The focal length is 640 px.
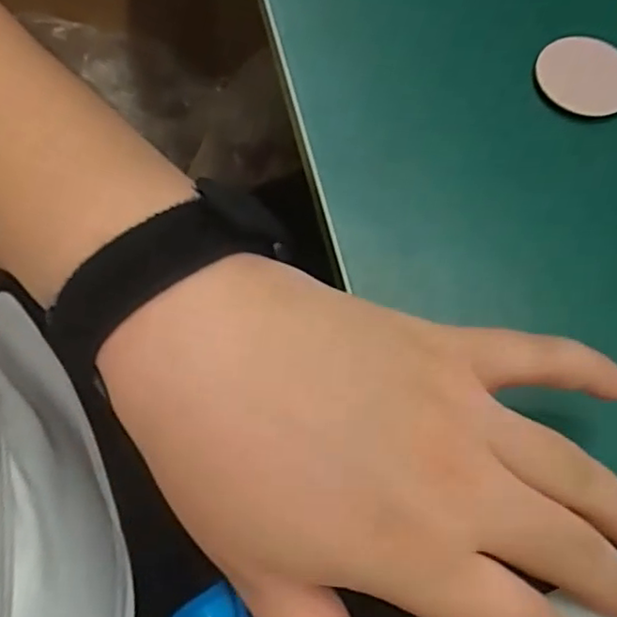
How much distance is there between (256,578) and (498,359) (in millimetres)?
92

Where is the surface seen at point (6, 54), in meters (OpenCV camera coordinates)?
(-0.109, -0.091, 0.233)

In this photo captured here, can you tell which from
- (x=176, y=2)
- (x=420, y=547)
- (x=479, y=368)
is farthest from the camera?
(x=176, y=2)

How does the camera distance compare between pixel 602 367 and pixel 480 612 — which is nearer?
pixel 480 612

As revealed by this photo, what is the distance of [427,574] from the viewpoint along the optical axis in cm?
16.1

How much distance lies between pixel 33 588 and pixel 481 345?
0.213 m

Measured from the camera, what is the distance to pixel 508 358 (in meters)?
0.189

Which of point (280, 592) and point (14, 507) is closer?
point (280, 592)

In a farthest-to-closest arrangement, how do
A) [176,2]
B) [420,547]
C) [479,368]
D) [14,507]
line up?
1. [176,2]
2. [14,507]
3. [479,368]
4. [420,547]

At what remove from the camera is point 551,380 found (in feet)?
0.635

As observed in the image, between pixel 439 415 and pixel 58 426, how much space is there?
22.5cm

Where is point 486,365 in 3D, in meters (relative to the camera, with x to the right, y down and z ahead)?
(0.053, 0.017, 0.189)

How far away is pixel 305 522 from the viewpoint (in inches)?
6.47

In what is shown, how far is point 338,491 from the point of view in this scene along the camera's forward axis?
162 mm

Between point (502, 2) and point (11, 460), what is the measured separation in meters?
0.803

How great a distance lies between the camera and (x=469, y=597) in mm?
162

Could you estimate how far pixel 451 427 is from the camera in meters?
0.172

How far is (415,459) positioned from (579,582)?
0.064 meters

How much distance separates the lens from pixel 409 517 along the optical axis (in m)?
0.161

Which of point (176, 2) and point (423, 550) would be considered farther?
point (176, 2)

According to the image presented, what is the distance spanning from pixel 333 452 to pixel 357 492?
0.012 metres

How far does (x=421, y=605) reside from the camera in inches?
6.46

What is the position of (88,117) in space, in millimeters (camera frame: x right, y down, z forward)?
(-75, -65, 222)
